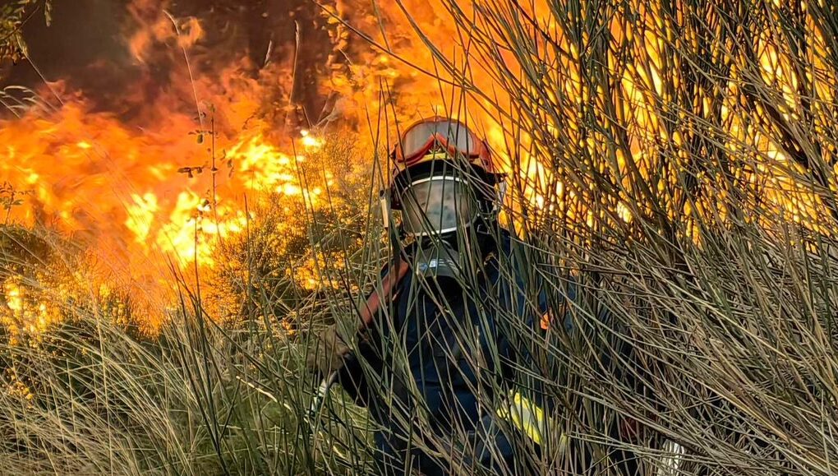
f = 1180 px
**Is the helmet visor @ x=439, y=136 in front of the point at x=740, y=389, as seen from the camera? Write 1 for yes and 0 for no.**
0

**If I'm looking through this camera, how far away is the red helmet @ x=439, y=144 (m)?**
2.86

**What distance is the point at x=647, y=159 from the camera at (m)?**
2.09

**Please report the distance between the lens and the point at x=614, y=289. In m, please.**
2.14

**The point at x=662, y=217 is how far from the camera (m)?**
2.06

